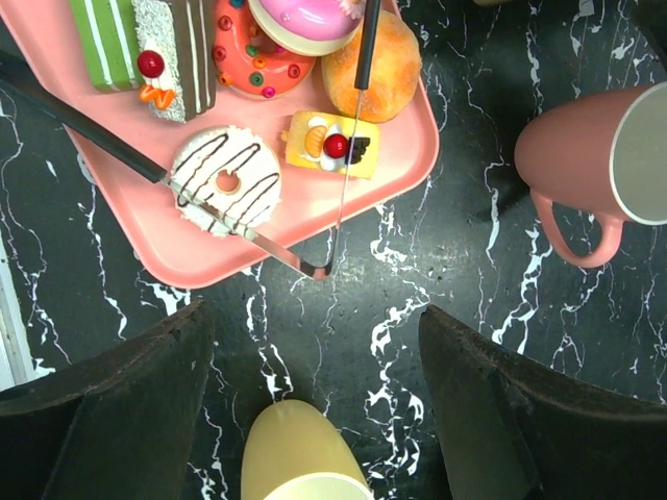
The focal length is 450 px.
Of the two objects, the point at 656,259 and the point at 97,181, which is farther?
the point at 656,259

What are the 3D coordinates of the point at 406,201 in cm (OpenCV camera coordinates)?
(5.5, -3.6, 33.9)

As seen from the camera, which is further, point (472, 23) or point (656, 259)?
point (656, 259)

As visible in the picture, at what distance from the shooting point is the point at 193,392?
0.123m

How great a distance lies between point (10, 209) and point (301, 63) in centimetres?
20.2

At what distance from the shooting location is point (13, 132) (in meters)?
0.265

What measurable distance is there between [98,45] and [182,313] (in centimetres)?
19.2

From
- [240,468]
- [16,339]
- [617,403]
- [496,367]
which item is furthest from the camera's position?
[240,468]

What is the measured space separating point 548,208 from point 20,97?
1.170 feet

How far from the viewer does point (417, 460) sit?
1.295 feet

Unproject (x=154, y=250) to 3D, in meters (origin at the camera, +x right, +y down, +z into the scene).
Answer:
(-0.120, 0.000, 0.298)

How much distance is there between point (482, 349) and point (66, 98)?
27.9 centimetres

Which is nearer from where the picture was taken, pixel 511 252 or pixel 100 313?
pixel 100 313

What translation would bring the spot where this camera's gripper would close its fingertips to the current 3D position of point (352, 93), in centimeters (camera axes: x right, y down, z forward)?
(1.8, -11.5, 12.6)

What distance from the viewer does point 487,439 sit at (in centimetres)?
8.8

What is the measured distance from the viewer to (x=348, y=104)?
27.9 cm

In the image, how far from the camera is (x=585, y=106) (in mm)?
288

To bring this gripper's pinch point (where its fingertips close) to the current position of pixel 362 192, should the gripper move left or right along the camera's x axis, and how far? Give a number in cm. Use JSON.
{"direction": "right", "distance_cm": 2.7}

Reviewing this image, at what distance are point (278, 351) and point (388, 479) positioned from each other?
162 mm

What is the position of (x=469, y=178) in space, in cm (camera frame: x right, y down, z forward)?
(10.4, -5.5, 34.8)

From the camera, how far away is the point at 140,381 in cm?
8.6

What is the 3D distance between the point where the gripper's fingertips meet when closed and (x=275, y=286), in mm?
183

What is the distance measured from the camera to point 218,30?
253mm

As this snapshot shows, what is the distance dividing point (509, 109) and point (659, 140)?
0.099 m

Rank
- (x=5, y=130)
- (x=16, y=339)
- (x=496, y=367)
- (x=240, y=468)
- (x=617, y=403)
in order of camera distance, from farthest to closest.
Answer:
(x=240, y=468) → (x=16, y=339) → (x=5, y=130) → (x=496, y=367) → (x=617, y=403)

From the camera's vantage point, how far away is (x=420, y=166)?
328mm

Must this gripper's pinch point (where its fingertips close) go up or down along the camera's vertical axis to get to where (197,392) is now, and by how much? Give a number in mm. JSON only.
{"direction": "down", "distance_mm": 21}
